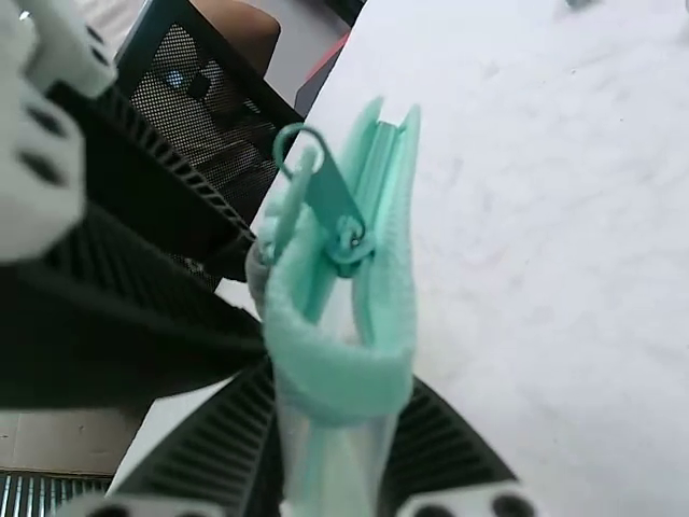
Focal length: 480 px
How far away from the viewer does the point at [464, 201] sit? Roughly 24 centimeters from the viewpoint.
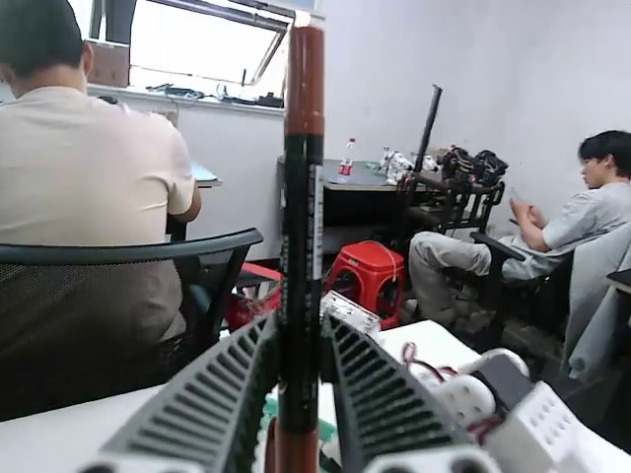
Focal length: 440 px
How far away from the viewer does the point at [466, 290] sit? Roughly 218 centimeters from the viewpoint.
